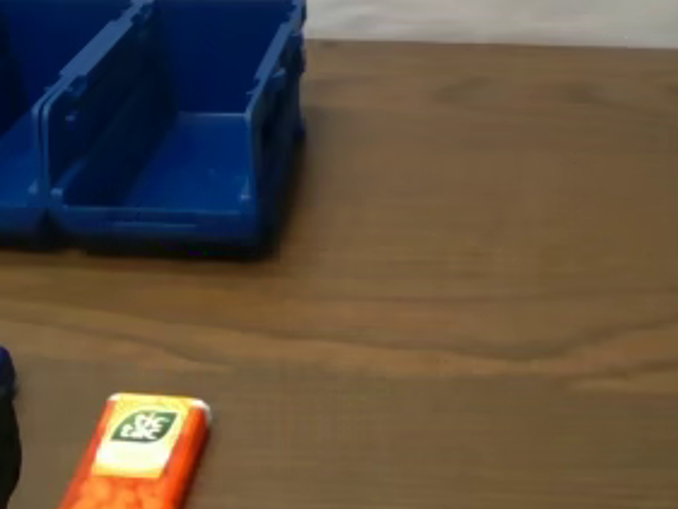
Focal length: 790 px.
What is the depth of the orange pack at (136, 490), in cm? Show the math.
Real size ≈ 3.8 cm
Edges: (78, 470), (182, 507)
Size in pixels = √((182 − 78)² + (507 − 470)²) = 110 px
Depth = focal length × real size / size in pixels = 790 × 3.8 / 110 = 27.3 cm
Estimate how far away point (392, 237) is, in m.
0.403
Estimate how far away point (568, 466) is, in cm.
28.5
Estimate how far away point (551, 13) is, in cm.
57.8
